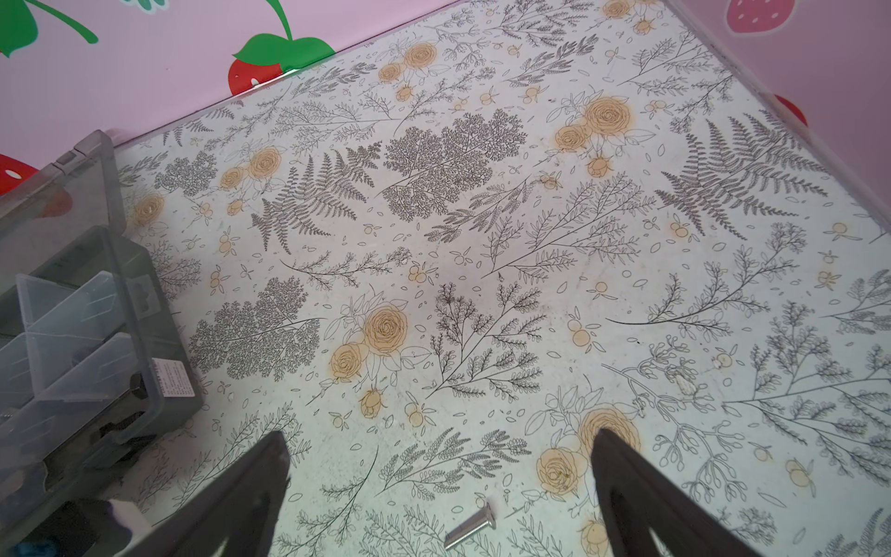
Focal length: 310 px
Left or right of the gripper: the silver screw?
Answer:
right
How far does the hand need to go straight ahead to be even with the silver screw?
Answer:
5.7 centimetres
